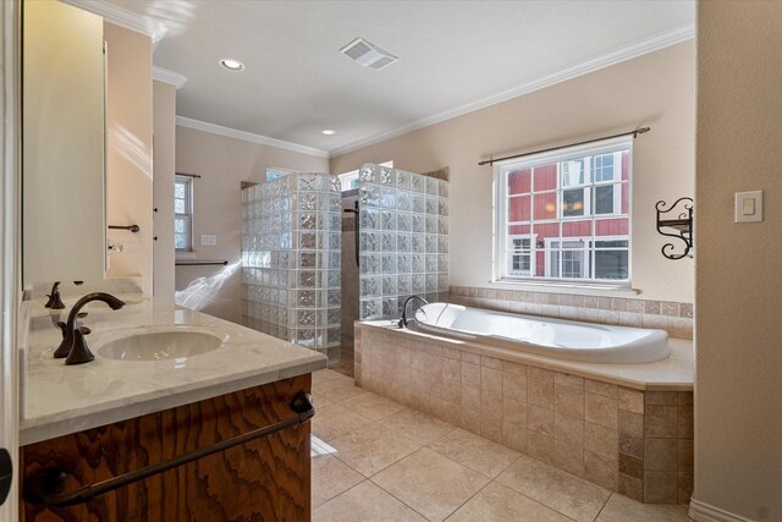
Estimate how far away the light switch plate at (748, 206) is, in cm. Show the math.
Endpoints: (748, 191), (748, 222)
Real size ≈ 11.7 cm
Size in pixels = 222 − 191 = 31 px
Focal length ≈ 370 px
Distance = focal length × real size ÷ size in pixels = 370 × 11.7 ÷ 31 = 139.6 cm
